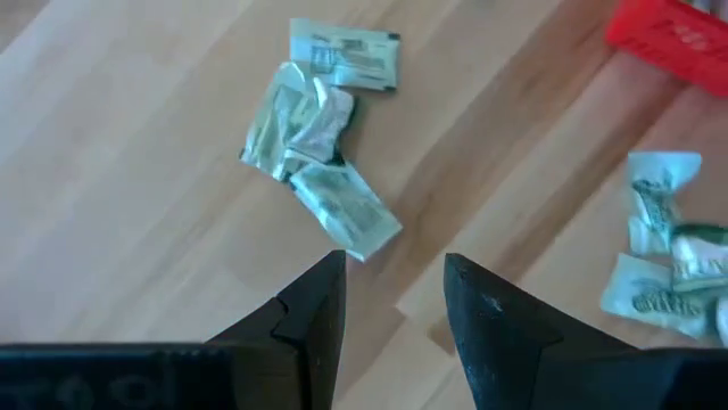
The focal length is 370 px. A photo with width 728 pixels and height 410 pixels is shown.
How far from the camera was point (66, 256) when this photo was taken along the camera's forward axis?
21.0cm

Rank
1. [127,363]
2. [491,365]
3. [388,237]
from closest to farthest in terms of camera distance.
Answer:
[127,363]
[491,365]
[388,237]

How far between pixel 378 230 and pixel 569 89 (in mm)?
139

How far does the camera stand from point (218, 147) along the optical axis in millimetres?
211

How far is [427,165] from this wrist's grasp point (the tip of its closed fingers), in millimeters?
114

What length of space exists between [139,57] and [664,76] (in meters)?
0.307

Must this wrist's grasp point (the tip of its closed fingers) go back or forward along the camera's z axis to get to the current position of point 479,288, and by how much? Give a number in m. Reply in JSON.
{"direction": "back", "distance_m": 0.028}

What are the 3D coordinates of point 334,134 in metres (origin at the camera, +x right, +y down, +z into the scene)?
(-0.017, -0.040, 0.201)

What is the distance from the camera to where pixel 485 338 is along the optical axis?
7.9 centimetres

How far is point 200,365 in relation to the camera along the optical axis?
3.5 centimetres

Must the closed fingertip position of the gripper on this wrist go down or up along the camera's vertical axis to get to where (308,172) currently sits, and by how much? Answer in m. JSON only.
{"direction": "up", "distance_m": 0.039}

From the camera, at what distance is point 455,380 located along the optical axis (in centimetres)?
20.9

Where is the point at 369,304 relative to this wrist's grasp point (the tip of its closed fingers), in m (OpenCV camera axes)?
(-0.009, 0.036, 0.100)

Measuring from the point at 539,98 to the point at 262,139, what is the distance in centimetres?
16.2

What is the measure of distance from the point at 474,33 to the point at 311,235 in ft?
0.495

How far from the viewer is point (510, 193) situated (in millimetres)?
212

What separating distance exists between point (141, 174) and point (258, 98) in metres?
0.081

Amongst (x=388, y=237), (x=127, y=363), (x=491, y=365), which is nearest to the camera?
(x=127, y=363)

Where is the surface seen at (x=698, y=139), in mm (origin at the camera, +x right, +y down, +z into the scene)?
(194, -40, 213)

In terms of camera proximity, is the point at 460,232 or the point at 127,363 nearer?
the point at 127,363

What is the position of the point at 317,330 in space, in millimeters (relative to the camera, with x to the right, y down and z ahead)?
(-9, 22, 67)

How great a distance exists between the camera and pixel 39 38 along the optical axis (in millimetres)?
212

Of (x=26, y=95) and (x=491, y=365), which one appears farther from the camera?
(x=26, y=95)

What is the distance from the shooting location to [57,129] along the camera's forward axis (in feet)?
0.693

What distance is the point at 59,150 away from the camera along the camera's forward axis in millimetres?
211

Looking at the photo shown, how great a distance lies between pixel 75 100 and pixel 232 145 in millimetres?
96

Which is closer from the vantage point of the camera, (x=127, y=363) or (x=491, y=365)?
(x=127, y=363)
